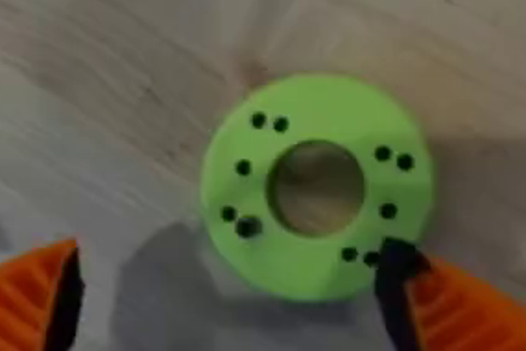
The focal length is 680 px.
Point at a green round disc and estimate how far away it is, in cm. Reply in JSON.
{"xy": [312, 108], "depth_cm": 25.3}
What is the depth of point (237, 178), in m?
0.26
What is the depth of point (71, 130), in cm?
29.1
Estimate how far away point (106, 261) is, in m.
0.29
